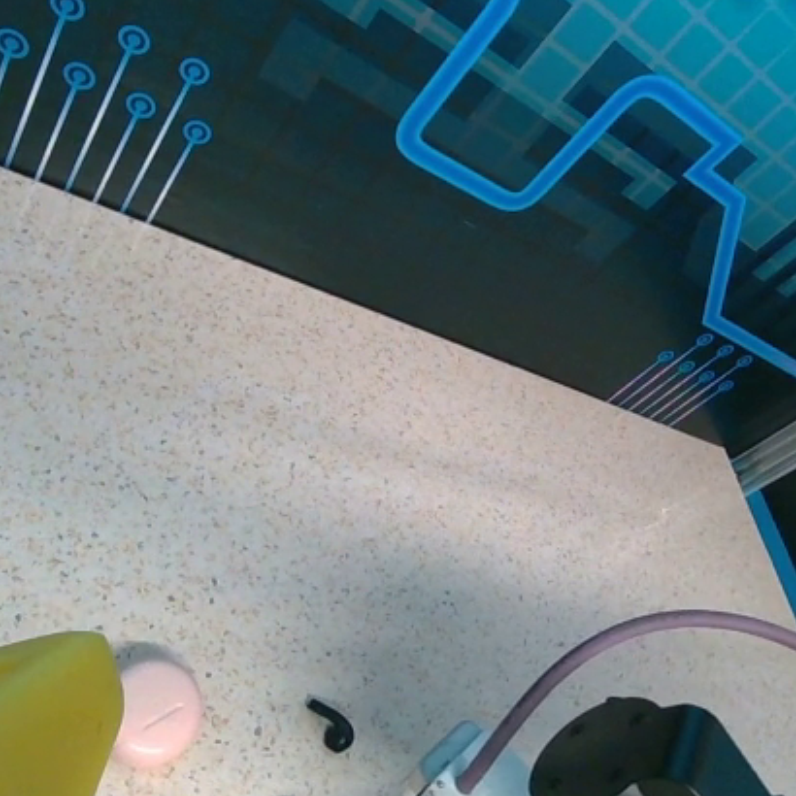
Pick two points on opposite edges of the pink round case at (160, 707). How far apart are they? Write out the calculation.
Actual size ≈ 4.6 cm
Edge pixels: (155, 765), (165, 661)
Size in pixels = √((165 − 155)² + (765 − 661)²) = 104 px
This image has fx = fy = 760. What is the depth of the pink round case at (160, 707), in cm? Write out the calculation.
Depth = focal length × actual size / size in pixels = 760 × 4.6 / 104 = 33.6 cm
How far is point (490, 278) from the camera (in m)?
0.656
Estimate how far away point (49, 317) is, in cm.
45.0
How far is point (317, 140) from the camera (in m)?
0.521
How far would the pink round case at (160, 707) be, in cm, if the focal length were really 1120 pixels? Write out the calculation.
Depth = focal length × actual size / size in pixels = 1120 × 4.6 / 104 = 49.5 cm
